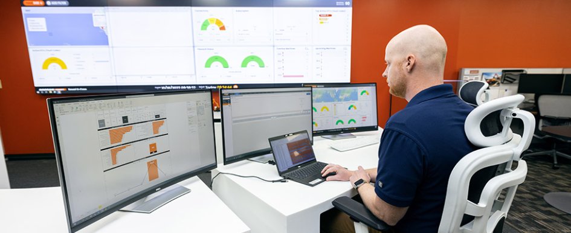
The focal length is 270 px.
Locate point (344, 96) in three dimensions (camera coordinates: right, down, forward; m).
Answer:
(0.43, -0.14, 1.96)

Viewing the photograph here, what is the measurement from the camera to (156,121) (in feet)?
3.46

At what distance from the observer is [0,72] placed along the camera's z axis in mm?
3559

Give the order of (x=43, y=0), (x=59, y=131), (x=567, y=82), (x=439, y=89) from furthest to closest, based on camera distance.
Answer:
(x=567, y=82) > (x=43, y=0) > (x=439, y=89) > (x=59, y=131)

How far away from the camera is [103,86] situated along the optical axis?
3547 millimetres

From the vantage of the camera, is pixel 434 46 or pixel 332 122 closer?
pixel 434 46

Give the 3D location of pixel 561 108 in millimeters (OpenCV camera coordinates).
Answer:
(3471, -95, 3402)

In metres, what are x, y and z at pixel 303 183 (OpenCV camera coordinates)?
(0.08, 0.30, 1.19)

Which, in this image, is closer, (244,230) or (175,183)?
(244,230)

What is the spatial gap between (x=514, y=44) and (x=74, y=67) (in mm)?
6207

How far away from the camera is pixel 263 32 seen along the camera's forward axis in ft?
11.6

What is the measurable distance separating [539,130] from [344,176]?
3687mm

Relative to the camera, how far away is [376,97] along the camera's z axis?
205cm

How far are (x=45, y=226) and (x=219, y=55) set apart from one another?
2920mm

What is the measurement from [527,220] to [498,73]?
2.65 m

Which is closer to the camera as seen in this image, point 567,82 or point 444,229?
point 444,229

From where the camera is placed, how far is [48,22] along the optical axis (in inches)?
132

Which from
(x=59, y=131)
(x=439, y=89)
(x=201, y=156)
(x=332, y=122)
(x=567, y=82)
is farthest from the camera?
(x=567, y=82)

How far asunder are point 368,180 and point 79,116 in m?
1.11

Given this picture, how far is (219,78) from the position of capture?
3639 millimetres

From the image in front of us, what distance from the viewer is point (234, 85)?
3.68m

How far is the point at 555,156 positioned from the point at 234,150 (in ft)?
13.5

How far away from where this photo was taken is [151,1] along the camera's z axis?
3.38 metres
